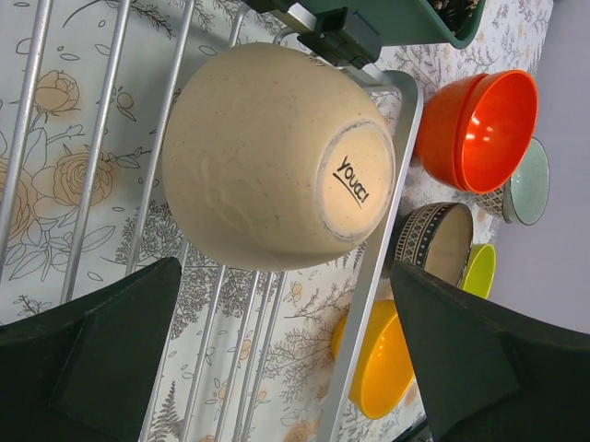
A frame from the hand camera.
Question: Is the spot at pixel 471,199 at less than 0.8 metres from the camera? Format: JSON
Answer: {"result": true}

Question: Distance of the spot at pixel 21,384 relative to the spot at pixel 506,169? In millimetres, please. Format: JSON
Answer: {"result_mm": 413}

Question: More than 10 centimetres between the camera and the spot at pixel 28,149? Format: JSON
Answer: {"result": true}

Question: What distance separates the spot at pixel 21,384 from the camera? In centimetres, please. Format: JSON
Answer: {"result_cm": 6.4}

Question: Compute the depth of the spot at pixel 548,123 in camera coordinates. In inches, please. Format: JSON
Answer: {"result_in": 25.3}

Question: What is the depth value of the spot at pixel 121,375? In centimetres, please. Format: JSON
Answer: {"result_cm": 10.1}

